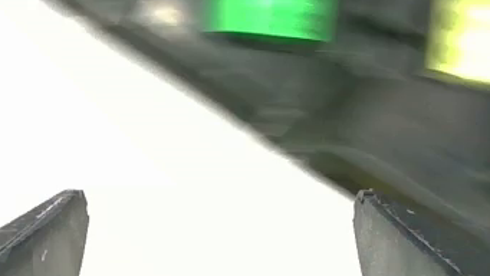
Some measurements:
One person says the lime brick at <477, 38> is left of the green brick at <269, 5> in the camera view; another says right. Which word did the correct person use: left or right?
Answer:
right
From the wrist camera's view, if the gripper slides left, is it moving away from or toward the lime brick at <477, 38>?
Answer:
away from
